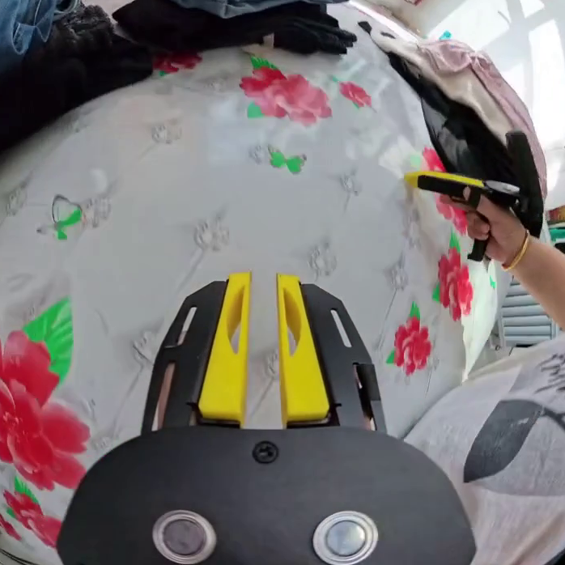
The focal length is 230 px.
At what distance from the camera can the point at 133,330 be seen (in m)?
0.177

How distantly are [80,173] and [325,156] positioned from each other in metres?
0.306

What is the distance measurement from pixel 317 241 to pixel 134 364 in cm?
22.9

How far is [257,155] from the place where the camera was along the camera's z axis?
24.5cm

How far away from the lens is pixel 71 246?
16.0 cm

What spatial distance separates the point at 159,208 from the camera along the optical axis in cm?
19.8

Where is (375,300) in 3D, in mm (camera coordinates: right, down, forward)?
(119, 23, 277)

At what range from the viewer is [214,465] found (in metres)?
0.043

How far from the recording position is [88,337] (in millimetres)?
158

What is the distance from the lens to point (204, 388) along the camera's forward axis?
66 mm

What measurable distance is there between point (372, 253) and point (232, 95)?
0.949ft

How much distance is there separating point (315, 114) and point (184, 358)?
0.367m

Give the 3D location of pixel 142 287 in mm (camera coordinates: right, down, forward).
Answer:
(-128, 5, 184)

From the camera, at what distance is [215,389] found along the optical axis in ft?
0.218

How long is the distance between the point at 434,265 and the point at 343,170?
0.705 ft

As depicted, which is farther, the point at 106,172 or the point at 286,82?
the point at 286,82

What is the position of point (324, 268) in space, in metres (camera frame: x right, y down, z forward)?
(0.048, -0.016, 0.256)

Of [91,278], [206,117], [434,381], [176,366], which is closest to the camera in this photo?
[176,366]

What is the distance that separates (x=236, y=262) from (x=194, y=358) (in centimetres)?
15.4

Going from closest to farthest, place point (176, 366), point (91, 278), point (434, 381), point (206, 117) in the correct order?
point (176, 366), point (91, 278), point (206, 117), point (434, 381)

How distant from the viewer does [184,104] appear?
0.219m

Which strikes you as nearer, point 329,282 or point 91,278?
point 91,278
